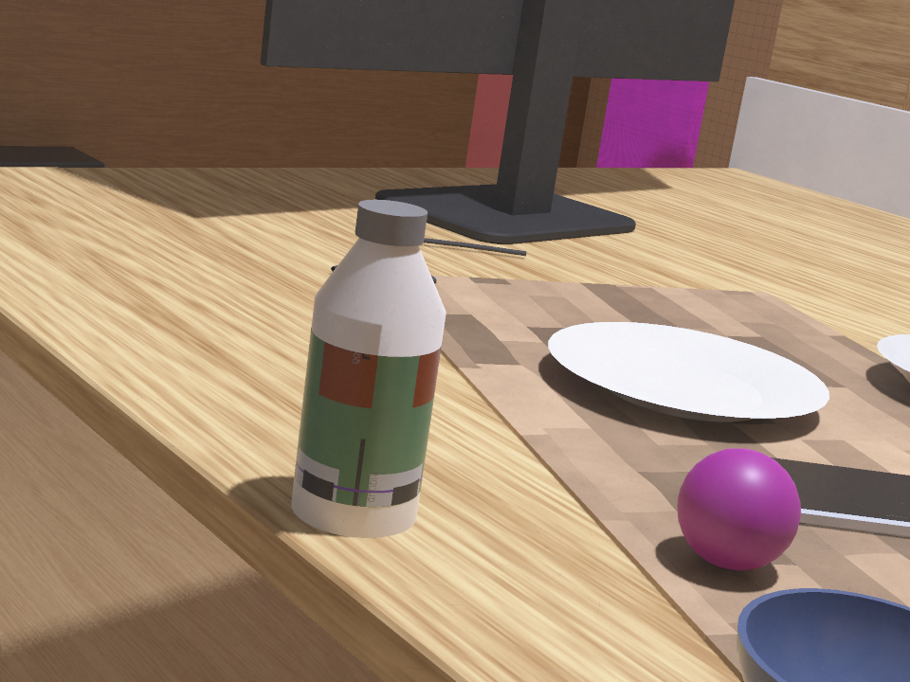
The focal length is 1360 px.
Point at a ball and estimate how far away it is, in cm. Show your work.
Location: (738, 509)
Opposite edges: (678, 509), (800, 509)
Size in the image = 800 - 678 = 122 px
Physical size: about 5.3 cm
Depth = focal length * physical size / size in the image = 1360 * 5.3 / 122 = 59.1 cm
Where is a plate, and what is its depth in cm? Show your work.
Location: (688, 371)
Opposite edges: (548, 346), (826, 401)
Size in the image = sqrt((826 - 548)^2 + (401 - 346)^2) = 283 px
Physical size: about 17.2 cm
Depth = focal length * physical size / size in the image = 1360 * 17.2 / 283 = 82.7 cm
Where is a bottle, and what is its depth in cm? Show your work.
Location: (371, 380)
Opposite edges: (351, 536), (393, 201)
Size in the image = sqrt((393 - 351)^2 + (536 - 201)^2) = 338 px
Physical size: about 14.8 cm
Depth = focal length * physical size / size in the image = 1360 * 14.8 / 338 = 59.6 cm
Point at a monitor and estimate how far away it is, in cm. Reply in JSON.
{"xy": [537, 89], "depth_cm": 123.5}
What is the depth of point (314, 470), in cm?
59.4
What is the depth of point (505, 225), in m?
1.22
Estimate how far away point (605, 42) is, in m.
1.32
